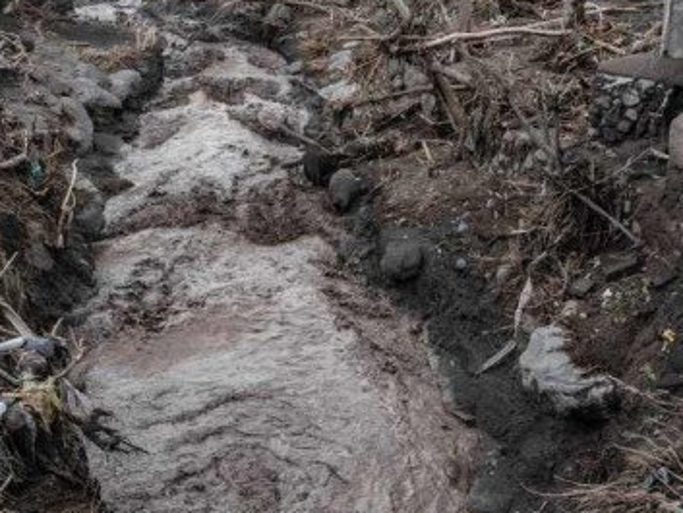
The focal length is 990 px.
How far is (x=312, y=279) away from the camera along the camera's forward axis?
452 inches

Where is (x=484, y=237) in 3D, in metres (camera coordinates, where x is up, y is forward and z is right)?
(0.21, 10.52, 1.53)

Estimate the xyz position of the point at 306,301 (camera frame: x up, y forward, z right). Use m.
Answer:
(-0.49, 11.09, -0.39)

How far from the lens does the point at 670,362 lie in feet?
25.7

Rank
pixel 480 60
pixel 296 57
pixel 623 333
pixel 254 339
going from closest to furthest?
pixel 623 333 → pixel 254 339 → pixel 480 60 → pixel 296 57

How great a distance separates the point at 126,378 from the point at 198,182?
15.2 ft

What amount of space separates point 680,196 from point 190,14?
54.3 ft

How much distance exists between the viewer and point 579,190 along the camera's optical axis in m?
9.27

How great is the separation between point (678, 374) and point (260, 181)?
7.56 metres

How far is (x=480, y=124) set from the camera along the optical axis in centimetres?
1170

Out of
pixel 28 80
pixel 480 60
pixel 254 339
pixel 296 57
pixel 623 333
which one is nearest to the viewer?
pixel 623 333

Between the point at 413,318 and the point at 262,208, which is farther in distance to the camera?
the point at 262,208

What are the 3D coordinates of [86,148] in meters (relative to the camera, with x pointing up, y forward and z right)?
(1.59, 14.35, -3.73)

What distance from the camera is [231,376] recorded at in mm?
9834

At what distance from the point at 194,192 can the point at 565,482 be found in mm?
7514

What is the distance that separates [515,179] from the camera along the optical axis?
1094 centimetres

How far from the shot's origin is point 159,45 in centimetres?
1958

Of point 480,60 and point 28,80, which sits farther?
point 28,80

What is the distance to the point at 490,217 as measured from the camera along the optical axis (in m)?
10.7

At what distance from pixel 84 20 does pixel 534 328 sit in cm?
1589

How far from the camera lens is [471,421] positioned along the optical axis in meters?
9.17

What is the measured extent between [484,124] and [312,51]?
745 centimetres

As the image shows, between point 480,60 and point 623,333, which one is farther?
point 480,60
